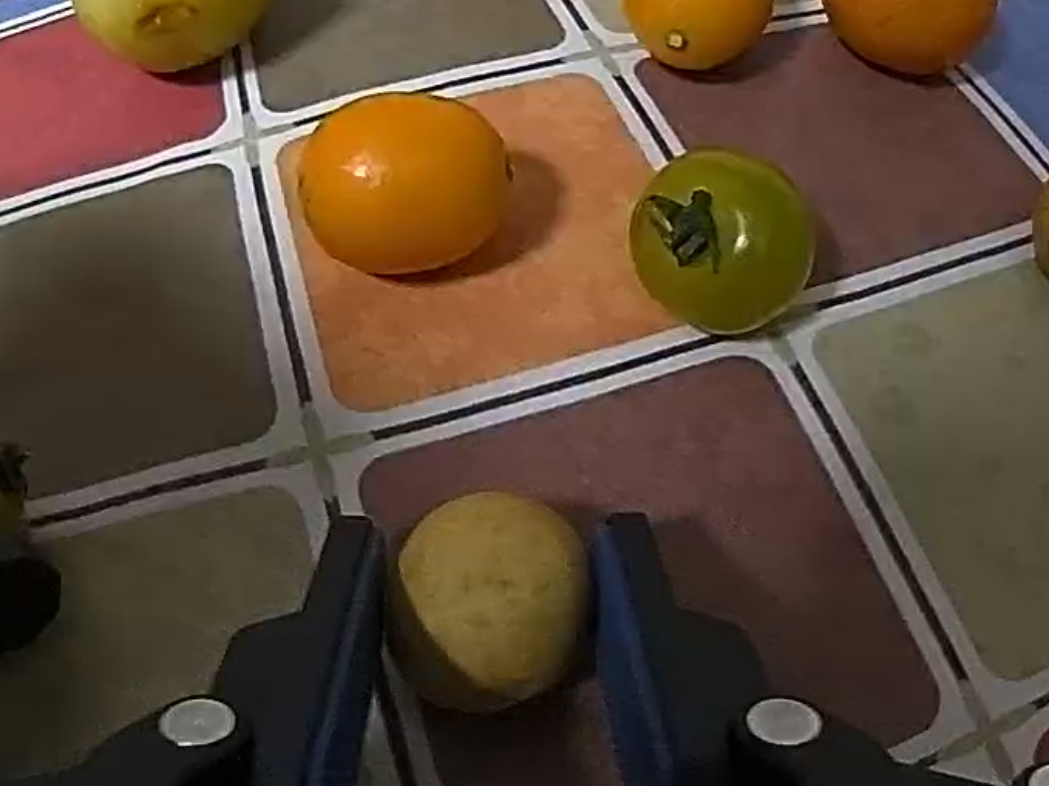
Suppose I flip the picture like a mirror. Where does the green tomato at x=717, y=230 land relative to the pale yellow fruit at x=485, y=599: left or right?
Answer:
Left
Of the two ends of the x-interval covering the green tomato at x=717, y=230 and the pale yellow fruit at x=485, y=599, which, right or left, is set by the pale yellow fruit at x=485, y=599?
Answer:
Left
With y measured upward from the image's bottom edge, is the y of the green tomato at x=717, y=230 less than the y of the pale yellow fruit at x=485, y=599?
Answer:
No
